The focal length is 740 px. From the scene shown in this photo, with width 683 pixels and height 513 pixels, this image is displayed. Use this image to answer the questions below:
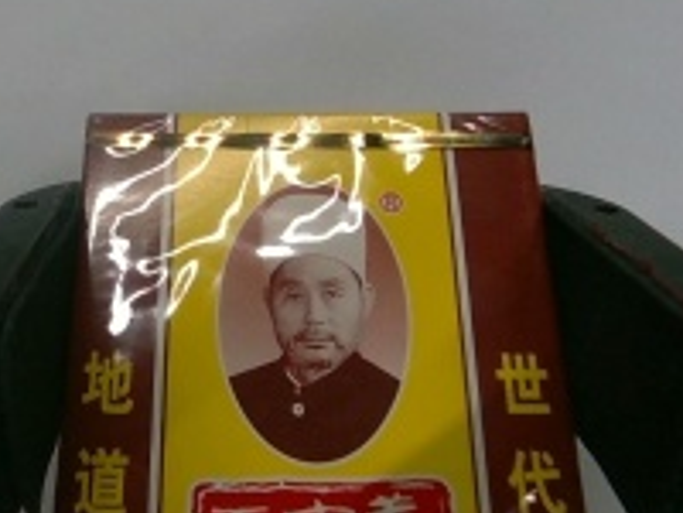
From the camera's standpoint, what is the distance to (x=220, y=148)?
0.272ft

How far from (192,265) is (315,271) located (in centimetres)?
1.3

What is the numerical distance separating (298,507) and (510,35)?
0.093 metres

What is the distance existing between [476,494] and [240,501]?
2.3 cm

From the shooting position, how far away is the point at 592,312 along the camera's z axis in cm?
8.3

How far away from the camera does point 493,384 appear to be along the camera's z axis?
80 millimetres

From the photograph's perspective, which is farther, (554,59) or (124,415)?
(554,59)

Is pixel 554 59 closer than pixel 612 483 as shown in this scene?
No

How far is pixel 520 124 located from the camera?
0.291ft

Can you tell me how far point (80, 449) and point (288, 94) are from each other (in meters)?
0.073

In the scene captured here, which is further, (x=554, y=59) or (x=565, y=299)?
(x=554, y=59)

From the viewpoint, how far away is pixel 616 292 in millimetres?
79

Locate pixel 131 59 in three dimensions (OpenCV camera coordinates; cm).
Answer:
(-3.7, -3.4, 12.4)

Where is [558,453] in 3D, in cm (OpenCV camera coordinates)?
(2.1, 1.9, 7.8)

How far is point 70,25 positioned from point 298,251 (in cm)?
7.4

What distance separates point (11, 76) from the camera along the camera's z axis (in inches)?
4.75

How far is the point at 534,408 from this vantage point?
0.079 m

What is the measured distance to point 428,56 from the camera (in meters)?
0.130

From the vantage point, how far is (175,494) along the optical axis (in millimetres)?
71

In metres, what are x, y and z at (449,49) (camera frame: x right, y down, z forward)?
(0.018, -0.036, 0.131)

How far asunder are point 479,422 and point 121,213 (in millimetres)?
43
